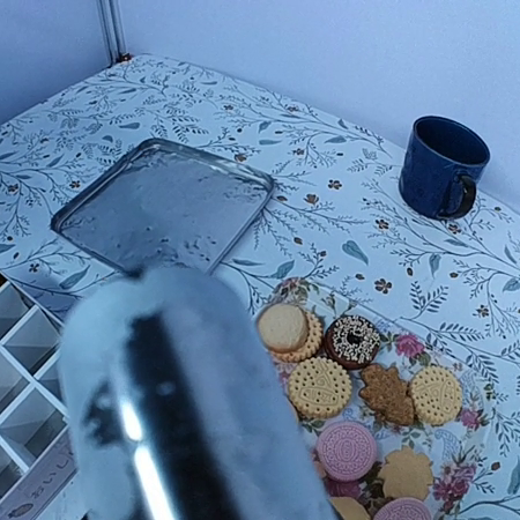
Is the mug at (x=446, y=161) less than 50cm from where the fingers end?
Yes
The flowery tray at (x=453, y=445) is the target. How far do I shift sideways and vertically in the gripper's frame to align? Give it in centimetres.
right 18.8, down 13.2
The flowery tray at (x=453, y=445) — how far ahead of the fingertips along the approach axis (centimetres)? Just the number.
9.8
